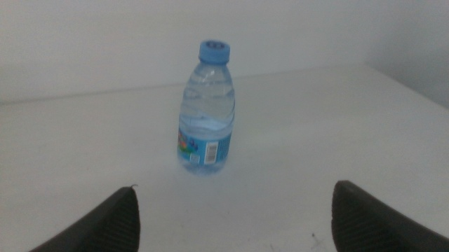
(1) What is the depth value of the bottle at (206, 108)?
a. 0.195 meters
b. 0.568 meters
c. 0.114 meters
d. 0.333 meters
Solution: d
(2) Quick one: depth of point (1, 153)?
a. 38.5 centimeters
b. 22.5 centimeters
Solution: a
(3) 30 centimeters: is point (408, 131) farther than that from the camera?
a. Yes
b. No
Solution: a
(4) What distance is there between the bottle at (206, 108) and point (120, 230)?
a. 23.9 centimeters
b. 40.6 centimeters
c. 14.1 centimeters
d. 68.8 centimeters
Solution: a
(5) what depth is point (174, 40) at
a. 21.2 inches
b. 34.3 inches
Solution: a
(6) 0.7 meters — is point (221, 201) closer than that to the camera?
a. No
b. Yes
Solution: b
